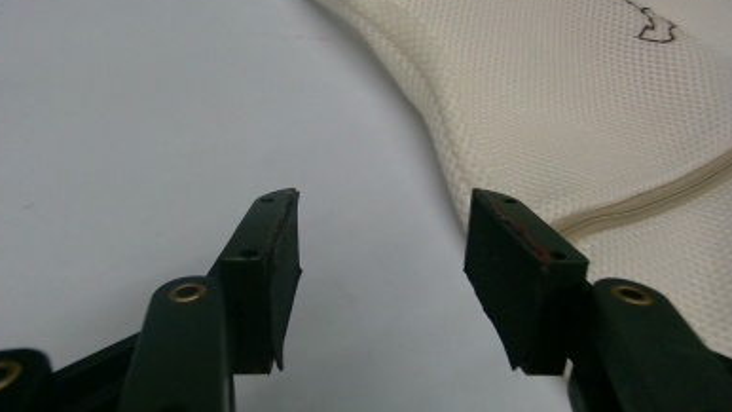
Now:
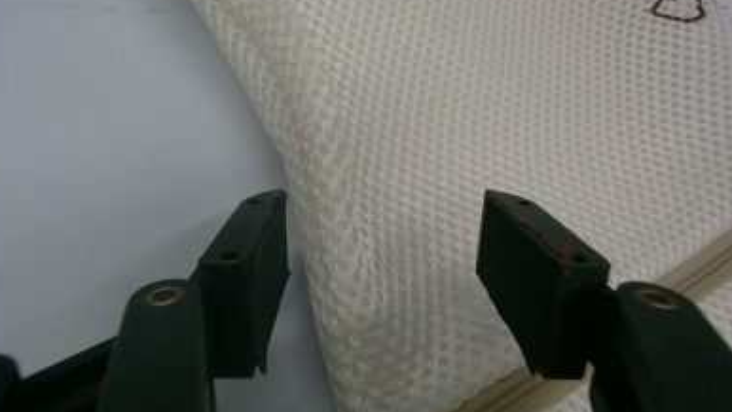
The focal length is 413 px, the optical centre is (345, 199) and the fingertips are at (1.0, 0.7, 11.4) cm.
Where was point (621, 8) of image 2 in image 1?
[616, 39]
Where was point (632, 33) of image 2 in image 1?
[627, 51]
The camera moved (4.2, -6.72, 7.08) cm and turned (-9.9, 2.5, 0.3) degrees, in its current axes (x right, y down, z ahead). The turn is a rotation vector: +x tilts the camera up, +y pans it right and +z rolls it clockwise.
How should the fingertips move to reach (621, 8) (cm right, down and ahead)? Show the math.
Match in image 1: (616, 39)
Lens distortion: small
Without the rotation = (616, 39) rotated by (9.9, -2.5, -0.3) degrees = (612, -45)
Shift in y = -45 - 8 = -53 px
Pixels from centre = -45 - 199 = -244 px
Depth = (focal length × move down - pixels from centre × move ahead) / shift = (413 × (-6.72) - (-244) × 7.08) / (-53) = (-2775.36 - (-1727.52)) / (-53) = -1047.84 / (-53) = 19.8 cm
Right of the camera ≈ 13.4 cm
Down from the camera ≈ -9.3 cm
From the fingertips = (right, down, depth) - fingertips = (13.4, -9.3, 19.8) - (1.0, 0.7, 11.4) = (12.4, -10.0, 8.4) cm
If I closed now, would that point be between the fingertips? no
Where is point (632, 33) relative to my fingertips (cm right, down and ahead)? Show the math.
Match in image 1: (627, 51)
Lens distortion: small
Without the rotation = (627, 51) rotated by (9.9, -2.5, -0.3) degrees = (622, -31)
Shift in y = -31 - 33 = -64 px
Pixels from centre = -31 - 199 = -230 px
Depth = (focal length × move down - pixels from centre × move ahead) / shift = (413 × (-6.72) - (-230) × 7.08) / (-64) = (-2775.36 - (-1628.4)) / (-64) = -1146.96 / (-64) = 17.9 cm
Right of the camera ≈ 12.6 cm
Down from the camera ≈ -7.3 cm
From the fingertips = (right, down, depth) - fingertips = (12.6, -7.3, 17.9) - (1.0, 0.7, 11.4) = (11.6, -8.0, 6.5) cm
If I closed now, would that point be between the fingertips? no
